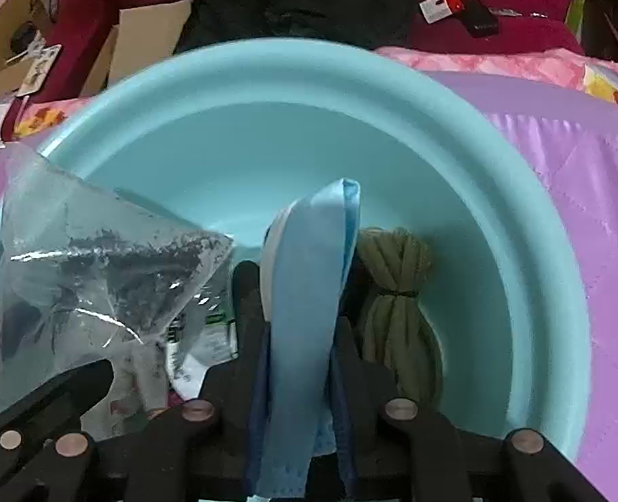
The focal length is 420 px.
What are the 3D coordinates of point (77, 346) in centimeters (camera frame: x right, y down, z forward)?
(-8.4, 3.6, 13.2)

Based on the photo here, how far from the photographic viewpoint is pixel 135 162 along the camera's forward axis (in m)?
0.21

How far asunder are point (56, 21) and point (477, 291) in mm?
1069

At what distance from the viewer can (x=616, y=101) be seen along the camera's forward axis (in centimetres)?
25.2

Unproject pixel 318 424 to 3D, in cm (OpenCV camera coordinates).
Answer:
(0.3, 4.9, 11.0)

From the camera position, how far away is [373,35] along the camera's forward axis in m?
0.66

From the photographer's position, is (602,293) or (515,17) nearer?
(602,293)

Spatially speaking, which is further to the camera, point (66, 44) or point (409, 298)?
point (66, 44)

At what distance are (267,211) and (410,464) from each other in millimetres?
182

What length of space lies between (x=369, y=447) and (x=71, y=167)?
0.20 meters

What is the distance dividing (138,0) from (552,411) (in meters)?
1.05

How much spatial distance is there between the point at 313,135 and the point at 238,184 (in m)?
0.06

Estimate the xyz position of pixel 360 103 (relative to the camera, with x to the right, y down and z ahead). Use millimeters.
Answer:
(23, -65, 175)

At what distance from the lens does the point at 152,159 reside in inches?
8.30

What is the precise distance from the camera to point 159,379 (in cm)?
18.7

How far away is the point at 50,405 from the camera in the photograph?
103 mm

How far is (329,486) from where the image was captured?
0.15 meters

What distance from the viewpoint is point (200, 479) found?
6.9 centimetres

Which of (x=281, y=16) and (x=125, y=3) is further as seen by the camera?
(x=125, y=3)

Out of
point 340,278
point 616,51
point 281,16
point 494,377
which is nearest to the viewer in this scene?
point 340,278

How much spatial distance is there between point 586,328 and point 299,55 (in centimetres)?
16.0

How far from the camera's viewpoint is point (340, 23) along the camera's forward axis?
2.100 ft

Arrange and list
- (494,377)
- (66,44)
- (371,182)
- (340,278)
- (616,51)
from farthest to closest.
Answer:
(616,51)
(66,44)
(371,182)
(494,377)
(340,278)
